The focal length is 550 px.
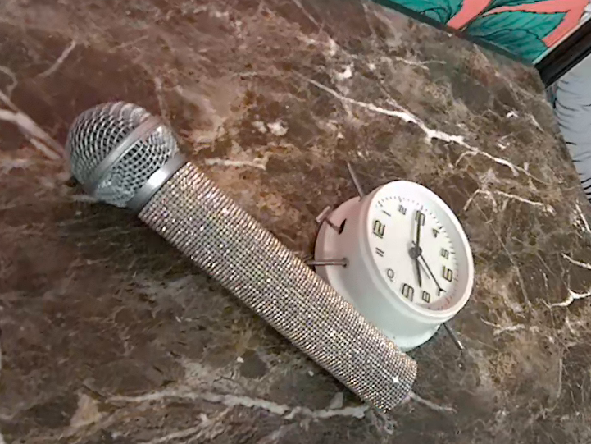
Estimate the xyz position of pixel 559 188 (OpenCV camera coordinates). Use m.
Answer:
(0.327, -0.042, 0.636)

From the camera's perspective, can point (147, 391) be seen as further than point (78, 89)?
No

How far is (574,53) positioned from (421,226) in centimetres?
51.8

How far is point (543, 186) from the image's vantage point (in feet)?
2.025

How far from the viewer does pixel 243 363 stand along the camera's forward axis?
352 millimetres

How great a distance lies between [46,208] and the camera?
1.125 ft

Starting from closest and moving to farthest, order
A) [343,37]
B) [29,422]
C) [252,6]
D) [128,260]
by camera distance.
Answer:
[29,422] → [128,260] → [252,6] → [343,37]

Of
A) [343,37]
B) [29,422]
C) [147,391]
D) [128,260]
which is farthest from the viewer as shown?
[343,37]

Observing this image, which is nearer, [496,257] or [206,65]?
[206,65]

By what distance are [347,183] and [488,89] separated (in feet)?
0.957

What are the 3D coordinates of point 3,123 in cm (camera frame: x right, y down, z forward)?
(-14.2, -4.7, 35.3)

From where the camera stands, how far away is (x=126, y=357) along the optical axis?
326 millimetres

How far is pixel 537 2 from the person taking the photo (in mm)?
681

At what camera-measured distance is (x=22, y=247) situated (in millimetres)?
329

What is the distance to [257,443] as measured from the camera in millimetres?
334

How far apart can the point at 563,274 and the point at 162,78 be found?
427 mm

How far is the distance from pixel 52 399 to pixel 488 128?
0.479 metres

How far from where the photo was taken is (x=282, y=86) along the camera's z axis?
0.466 meters

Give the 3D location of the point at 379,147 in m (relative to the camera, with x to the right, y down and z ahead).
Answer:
(0.076, -0.062, 0.493)

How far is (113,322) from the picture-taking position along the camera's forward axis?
0.332 m

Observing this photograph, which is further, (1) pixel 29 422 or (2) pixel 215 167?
(2) pixel 215 167

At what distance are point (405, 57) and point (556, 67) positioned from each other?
1.120ft

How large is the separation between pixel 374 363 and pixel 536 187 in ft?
1.207
